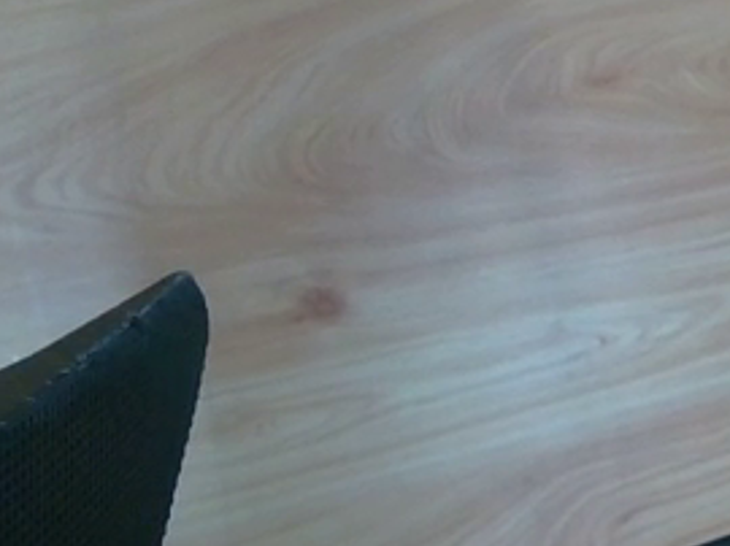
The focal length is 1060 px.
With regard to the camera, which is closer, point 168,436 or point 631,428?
point 168,436

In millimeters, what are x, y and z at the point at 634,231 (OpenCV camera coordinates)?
(97, -15, 372)

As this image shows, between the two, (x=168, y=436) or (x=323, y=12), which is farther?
(x=323, y=12)

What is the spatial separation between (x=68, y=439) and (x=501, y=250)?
26.9cm

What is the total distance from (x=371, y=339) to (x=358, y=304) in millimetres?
13

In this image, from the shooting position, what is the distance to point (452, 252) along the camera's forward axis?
1.184ft

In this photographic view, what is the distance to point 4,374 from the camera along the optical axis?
11.3 cm

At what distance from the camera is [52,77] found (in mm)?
338

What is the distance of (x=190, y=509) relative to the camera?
13.76 inches

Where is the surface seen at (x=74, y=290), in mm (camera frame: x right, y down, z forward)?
(-89, 5, 341)

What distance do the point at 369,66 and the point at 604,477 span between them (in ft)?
0.541

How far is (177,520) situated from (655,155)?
0.204 metres

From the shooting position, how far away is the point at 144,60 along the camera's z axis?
34.2 centimetres

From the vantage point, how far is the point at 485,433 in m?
0.365

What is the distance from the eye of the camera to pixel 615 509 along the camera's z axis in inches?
14.73

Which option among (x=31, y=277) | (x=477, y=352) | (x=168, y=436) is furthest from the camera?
(x=477, y=352)

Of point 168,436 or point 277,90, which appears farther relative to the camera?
point 277,90

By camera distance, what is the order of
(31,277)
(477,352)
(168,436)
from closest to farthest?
(168,436) → (31,277) → (477,352)

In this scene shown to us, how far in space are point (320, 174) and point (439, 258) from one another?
1.94 inches

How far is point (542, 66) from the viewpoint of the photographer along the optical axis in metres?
0.364

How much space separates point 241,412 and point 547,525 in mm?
112

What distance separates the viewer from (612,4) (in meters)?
0.368

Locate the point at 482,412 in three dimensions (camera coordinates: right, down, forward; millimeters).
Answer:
(41, 47, 365)
